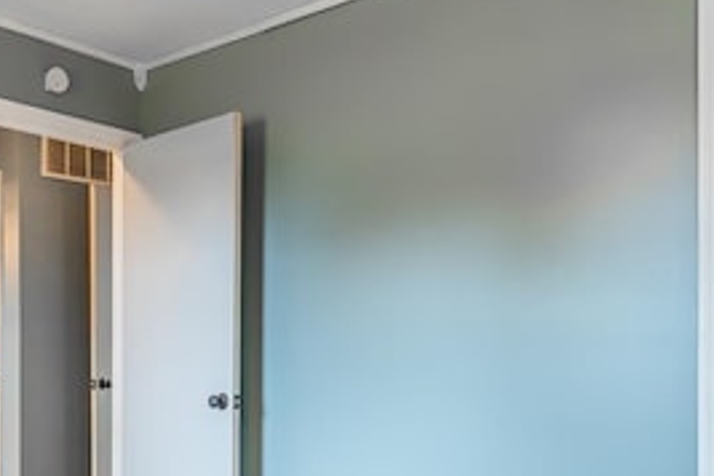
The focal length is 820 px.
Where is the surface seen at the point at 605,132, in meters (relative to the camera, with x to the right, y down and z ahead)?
(0.73, -0.30, 2.72)

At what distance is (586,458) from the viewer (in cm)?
261

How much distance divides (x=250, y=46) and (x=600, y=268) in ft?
5.84

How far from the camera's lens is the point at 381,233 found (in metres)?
3.13

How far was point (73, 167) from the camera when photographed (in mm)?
4678

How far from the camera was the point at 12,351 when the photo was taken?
4376 millimetres

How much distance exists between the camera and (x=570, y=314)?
8.83 ft

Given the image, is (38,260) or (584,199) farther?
(38,260)

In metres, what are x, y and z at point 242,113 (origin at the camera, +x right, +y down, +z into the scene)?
(-0.50, -0.51, 3.57)

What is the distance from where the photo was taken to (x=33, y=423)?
4341mm

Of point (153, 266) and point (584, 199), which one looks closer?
point (584, 199)

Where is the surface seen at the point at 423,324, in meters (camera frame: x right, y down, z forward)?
(0.22, 0.32, 2.97)

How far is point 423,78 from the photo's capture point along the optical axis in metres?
3.12

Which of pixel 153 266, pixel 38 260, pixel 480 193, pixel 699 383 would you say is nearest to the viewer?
pixel 699 383

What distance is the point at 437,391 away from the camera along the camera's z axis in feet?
9.53

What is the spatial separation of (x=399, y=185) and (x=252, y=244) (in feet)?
2.37

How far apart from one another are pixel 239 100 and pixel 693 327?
204 cm

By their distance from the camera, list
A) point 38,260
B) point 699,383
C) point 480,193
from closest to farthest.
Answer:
point 699,383 < point 480,193 < point 38,260

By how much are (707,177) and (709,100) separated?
21cm

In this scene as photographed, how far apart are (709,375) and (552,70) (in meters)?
1.06

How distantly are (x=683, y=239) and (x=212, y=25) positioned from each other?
204 centimetres

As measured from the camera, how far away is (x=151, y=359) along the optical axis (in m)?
3.54
